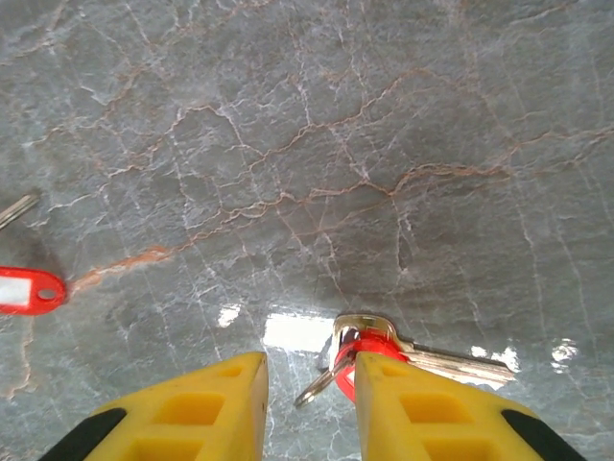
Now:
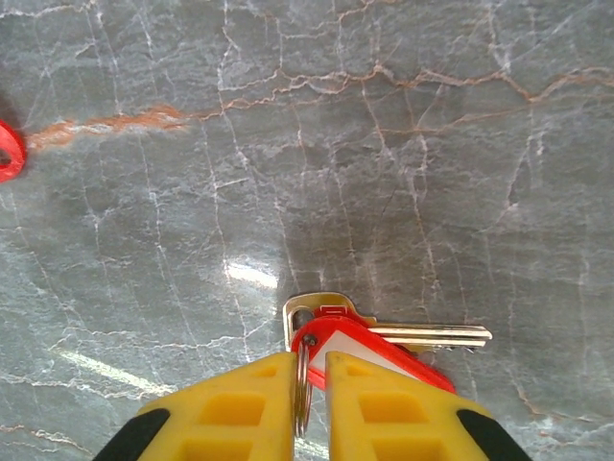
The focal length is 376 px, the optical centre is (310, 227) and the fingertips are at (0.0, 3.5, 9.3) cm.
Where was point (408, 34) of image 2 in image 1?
[295, 168]
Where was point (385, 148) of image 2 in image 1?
[303, 246]
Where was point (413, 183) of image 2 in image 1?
[329, 268]
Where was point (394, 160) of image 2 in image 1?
[311, 254]
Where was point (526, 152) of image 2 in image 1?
[399, 230]
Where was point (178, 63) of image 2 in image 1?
[158, 217]
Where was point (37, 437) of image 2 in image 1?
out of view
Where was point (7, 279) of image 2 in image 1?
[73, 387]
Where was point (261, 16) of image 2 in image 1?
[202, 177]
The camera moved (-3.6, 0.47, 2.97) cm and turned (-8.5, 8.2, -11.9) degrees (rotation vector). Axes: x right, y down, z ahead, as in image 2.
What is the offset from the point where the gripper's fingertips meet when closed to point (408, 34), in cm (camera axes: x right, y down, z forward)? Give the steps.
Same point in image 1: (295, 168)
Lens distortion: small
With the camera's turn undone = (295, 168) rotated by (8.5, -8.2, 11.9) degrees = (258, 100)
Disparity in x = 258 - 408 = -150 px
Pixels from centre = 258 - 310 = -52 px
Depth = (focal length · move right - pixels from centre · move ahead) / disparity = (376 · (-3.6) - (-52) · 2.97) / (-150) = (-1353.6 - (-154.44)) / (-150) = -1199.16 / (-150) = 8.0 cm
Right of the camera = (x - centre x) · depth / focal length = (408 - 310) · 8.0 / 376 = 2.1 cm
Down from the camera = (y - centre y) · depth / focal length = (34 - 227) · 8.0 / 376 = -4.1 cm
From the fingertips = (right, down, depth) - fingertips = (2.1, -4.1, 8.0) - (0.0, 3.5, 9.3) = (2.1, -7.6, -1.3) cm
Between the fingers? no
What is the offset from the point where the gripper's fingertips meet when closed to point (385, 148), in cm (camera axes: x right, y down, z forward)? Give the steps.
Same point in image 1: (303, 246)
Lens distortion: small
With the camera's turn undone = (303, 246) rotated by (8.5, -8.2, 11.9) degrees = (251, 183)
Disparity in x = 251 - 385 = -134 px
Pixels from centre = 251 - 310 = -59 px
Depth = (focal length · move right - pixels from centre · move ahead) / disparity = (376 · (-3.6) - (-59) · 2.97) / (-134) = (-1353.6 - (-175.23)) / (-134) = -1178.37 / (-134) = 8.8 cm
Right of the camera = (x - centre x) · depth / focal length = (385 - 310) · 8.8 / 376 = 1.8 cm
Down from the camera = (y - centre y) · depth / focal length = (148 - 227) · 8.8 / 376 = -1.8 cm
From the fingertips = (right, down, depth) - fingertips = (1.8, -1.8, 8.8) - (0.0, 3.5, 9.3) = (1.8, -5.3, -0.5) cm
Between the fingers? no
